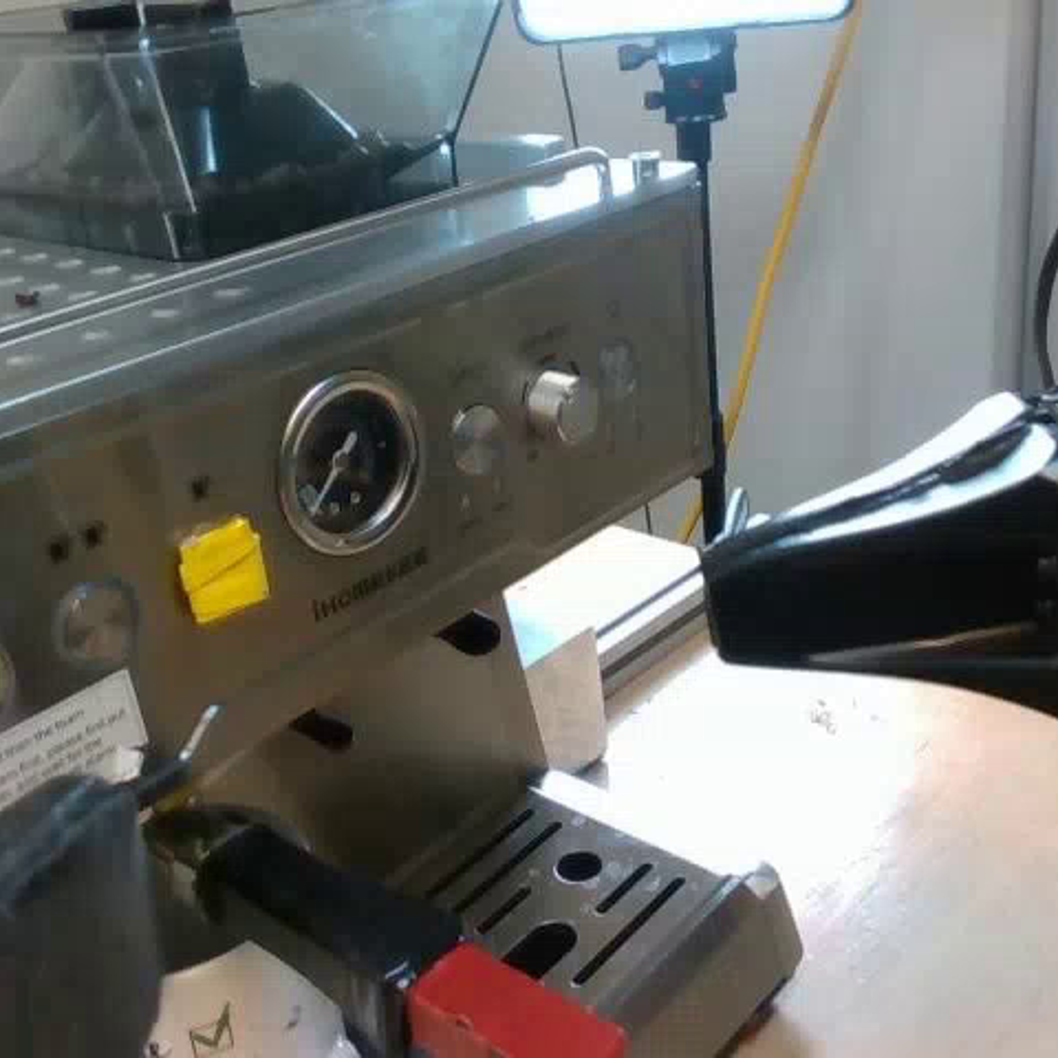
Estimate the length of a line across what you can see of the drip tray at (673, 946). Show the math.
Real size ≈ 13.6 cm
Edge pixels: (492, 811), (764, 1006)
Size in the image = sqrt((764 - 492)^2 + (1006 - 811)^2) = 335 px
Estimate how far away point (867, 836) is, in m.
0.622
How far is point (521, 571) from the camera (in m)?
0.389
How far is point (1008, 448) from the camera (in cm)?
26.3
